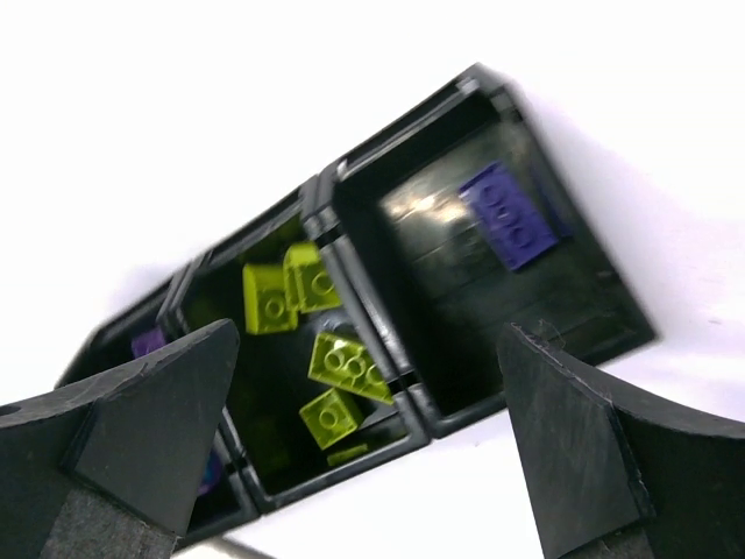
> If you scatter-plot the objects' pixel coordinates on matplotlib's default y-up axes without inverting them, which of the dark purple brick at (506, 214) or the yellow-green bricks is plotted lower?
Options: the yellow-green bricks | the dark purple brick
the dark purple brick
> Which vertical line of a 3x3 composition grid lies closer to the dark purple brick at (506, 214): left or right?
Options: left | right
right
> After a horizontal mirror of the image, is the yellow-green bricks found to the left or right of the dark purple brick at (506, 214)?
Options: right | left
right
> To slide the tray at (582, 223) away from the centre of the photo, which side of it should I push, left or right?
Options: left | right
left
> Which side of the photo is the tray at (582, 223) not on, right or left?
Options: left | right
left
